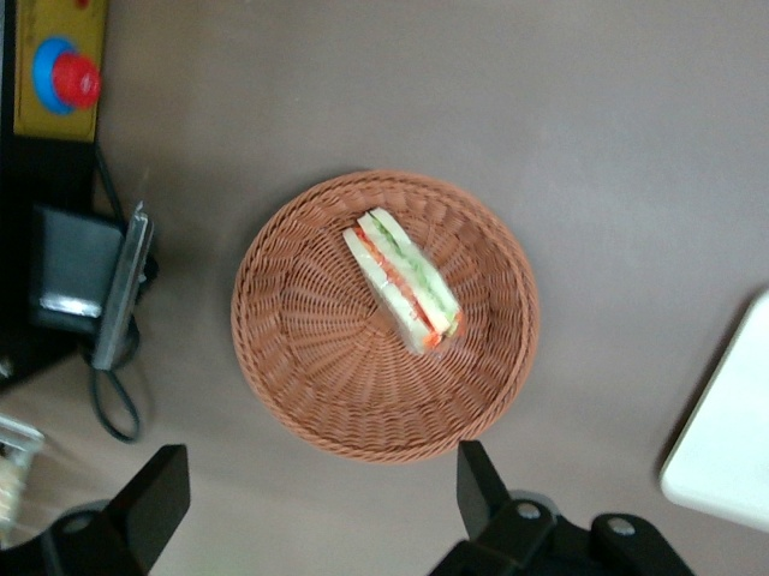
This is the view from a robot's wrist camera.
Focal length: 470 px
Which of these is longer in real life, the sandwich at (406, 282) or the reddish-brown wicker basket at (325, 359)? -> the reddish-brown wicker basket
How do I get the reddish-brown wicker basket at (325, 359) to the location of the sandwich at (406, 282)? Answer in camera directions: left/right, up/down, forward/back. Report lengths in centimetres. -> 8.3 cm right, 8.0 cm up and 11.2 cm back
